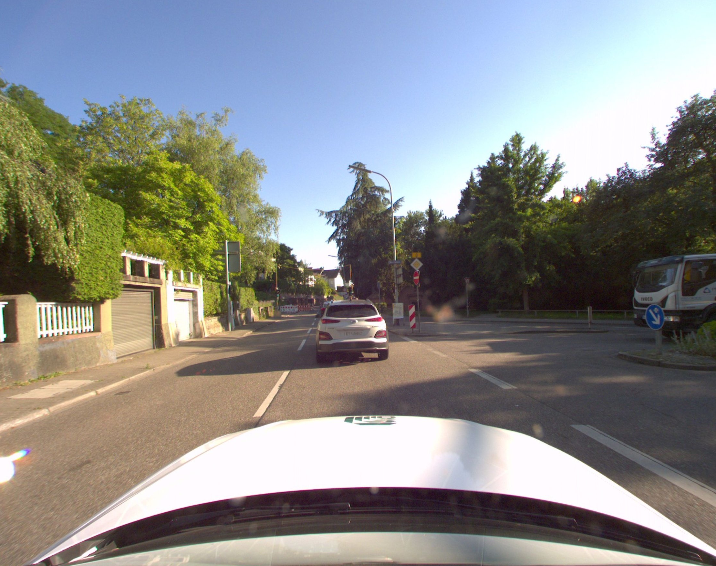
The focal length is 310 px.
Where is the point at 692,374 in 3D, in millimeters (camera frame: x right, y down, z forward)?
(6311, 1708, 5666)

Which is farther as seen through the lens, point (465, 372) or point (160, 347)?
point (160, 347)

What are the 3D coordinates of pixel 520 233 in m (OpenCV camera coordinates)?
(11.25, -3.34, 21.50)

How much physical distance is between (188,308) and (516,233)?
22.9 metres

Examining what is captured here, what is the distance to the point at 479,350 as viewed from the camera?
894 centimetres

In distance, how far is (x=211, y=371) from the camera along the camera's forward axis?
24.7ft

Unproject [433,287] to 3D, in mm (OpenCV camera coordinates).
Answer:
(6959, 423, 28490)

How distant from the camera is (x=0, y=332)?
6667 mm

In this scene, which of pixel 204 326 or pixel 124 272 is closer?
pixel 124 272

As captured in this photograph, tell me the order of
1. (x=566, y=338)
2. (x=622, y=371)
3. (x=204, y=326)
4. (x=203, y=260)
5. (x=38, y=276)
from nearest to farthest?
(x=622, y=371) → (x=38, y=276) → (x=566, y=338) → (x=204, y=326) → (x=203, y=260)

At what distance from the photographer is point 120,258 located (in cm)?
929

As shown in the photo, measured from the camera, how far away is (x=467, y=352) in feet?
28.1

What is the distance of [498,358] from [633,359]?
291 centimetres

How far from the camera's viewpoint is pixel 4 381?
6213mm

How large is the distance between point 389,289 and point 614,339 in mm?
25439

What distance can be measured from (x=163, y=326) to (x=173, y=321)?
3.01 ft

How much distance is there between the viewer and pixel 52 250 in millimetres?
7296

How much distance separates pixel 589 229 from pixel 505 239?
210 inches

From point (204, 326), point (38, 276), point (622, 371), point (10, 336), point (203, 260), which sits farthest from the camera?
point (203, 260)

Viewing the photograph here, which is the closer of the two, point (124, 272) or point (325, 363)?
point (325, 363)

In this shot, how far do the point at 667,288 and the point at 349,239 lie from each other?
48340 mm

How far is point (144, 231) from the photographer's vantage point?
53.4 feet

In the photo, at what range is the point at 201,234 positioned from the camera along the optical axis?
821 inches
